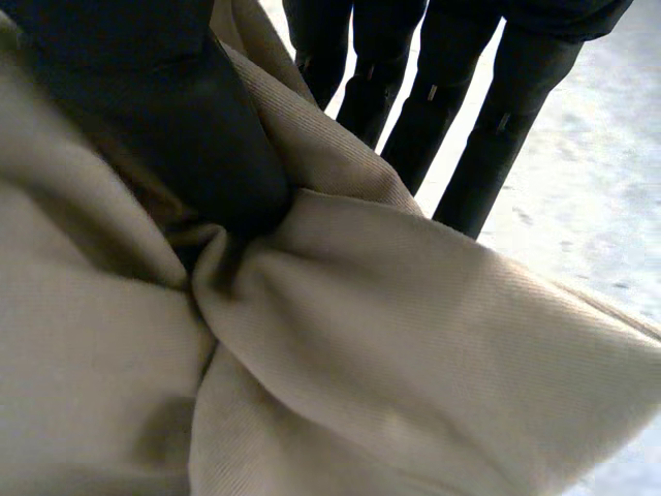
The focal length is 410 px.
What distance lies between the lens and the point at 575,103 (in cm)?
75.2

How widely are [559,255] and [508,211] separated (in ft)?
0.326

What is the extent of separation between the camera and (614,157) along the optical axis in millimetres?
715

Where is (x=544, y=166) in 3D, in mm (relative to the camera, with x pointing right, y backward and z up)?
(365, -677, 130)

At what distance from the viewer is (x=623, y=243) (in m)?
0.643

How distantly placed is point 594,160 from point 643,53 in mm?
357

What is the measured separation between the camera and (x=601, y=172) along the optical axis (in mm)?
695

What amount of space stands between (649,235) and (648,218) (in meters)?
0.032

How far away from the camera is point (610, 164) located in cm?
70.7

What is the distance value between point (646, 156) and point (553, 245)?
305 millimetres

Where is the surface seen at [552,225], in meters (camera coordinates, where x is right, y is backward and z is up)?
(0.351, -0.631, 0.030)

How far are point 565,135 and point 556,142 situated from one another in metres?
0.029

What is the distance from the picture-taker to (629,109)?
30.41 inches

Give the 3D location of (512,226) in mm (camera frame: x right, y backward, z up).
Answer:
(282, -616, 27)

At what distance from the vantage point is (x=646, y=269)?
2.070ft

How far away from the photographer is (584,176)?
685 mm

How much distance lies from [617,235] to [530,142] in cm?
20.4

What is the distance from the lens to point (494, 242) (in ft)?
1.972
